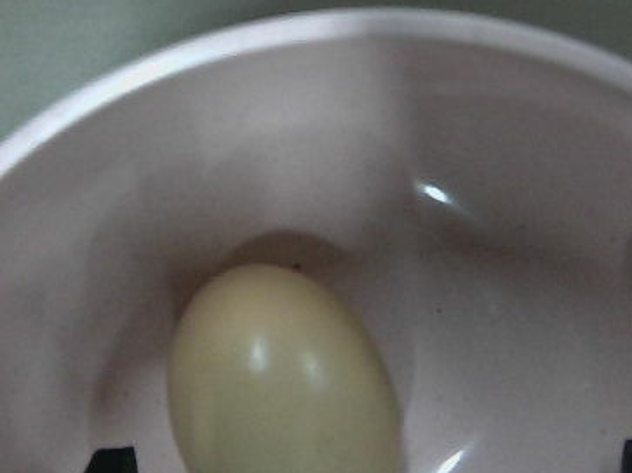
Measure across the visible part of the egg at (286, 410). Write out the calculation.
True size ≈ 4.2 cm
Endpoints: (179, 453), (385, 371)
Size in the image = √((385 − 179)² + (453 − 371)²) = 222 px
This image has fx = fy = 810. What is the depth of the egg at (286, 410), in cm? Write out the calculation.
Distance from the camera = focal length × true size / size in the image = 810 × 4.2 / 222 = 15.3 cm
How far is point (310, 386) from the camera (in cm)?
14.5
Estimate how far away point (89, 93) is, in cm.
9.6
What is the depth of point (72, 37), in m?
0.164
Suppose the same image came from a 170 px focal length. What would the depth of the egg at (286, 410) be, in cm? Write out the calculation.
Distance from the camera = focal length × true size / size in the image = 170 × 4.2 / 222 = 3.2 cm
